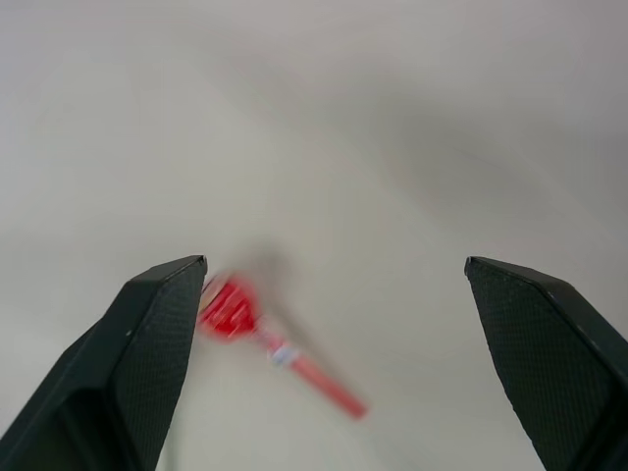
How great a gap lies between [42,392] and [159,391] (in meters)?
0.019

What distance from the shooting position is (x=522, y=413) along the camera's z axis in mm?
77

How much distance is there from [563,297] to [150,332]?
0.074 meters

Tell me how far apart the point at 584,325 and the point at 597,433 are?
0.016 metres

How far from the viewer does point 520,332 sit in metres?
0.078

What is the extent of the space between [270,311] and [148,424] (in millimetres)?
101

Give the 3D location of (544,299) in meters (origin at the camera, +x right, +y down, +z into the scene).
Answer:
(0.043, 0.012, 0.071)

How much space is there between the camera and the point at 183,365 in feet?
0.277

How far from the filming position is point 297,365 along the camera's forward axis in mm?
162

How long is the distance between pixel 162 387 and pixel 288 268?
0.100 meters

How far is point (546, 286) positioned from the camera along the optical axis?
0.073 metres

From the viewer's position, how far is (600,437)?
58mm

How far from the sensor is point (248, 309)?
0.160 meters

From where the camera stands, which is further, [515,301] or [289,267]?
[289,267]

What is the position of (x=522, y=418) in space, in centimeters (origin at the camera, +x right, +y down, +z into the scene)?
(4.2, 3.7, 7.7)

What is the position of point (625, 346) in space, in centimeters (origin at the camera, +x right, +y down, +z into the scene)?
(5.0, 1.8, 6.1)

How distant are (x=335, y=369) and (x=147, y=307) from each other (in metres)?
0.109

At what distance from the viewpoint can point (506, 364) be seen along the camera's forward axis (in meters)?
0.083

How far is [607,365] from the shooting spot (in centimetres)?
5.8
